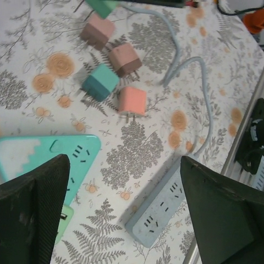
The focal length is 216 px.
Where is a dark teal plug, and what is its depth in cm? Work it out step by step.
Pixel: (100, 82)
Edge pixels: (90, 95), (112, 70)
Apparent size = √((112 - 90)² + (95 - 70)²) = 33 px
Physical size ≈ 5.2 cm
Depth = focal length · physical size / apparent size = 216 · 5.2 / 33 = 34.0 cm
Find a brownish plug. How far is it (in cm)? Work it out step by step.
Pixel: (124, 58)
Edge pixels: (117, 46), (130, 72)
Apparent size = √((130 - 117)² + (72 - 46)²) = 29 px
Physical size ≈ 4.7 cm
Depth = focal length · physical size / apparent size = 216 · 4.7 / 29 = 35.0 cm
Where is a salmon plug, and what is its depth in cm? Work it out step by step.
Pixel: (131, 100)
Edge pixels: (131, 116), (134, 87)
Apparent size = √((134 - 131)² + (116 - 87)²) = 29 px
Physical size ≈ 4.7 cm
Depth = focal length · physical size / apparent size = 216 · 4.7 / 29 = 35.0 cm
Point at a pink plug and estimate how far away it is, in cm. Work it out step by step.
Pixel: (97, 30)
Edge pixels: (86, 23), (109, 38)
Apparent size = √((109 - 86)² + (38 - 23)²) = 27 px
Physical size ≈ 4.2 cm
Depth = focal length · physical size / apparent size = 216 · 4.2 / 27 = 33.6 cm
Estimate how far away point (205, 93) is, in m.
0.409
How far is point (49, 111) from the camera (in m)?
0.311
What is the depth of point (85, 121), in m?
0.334
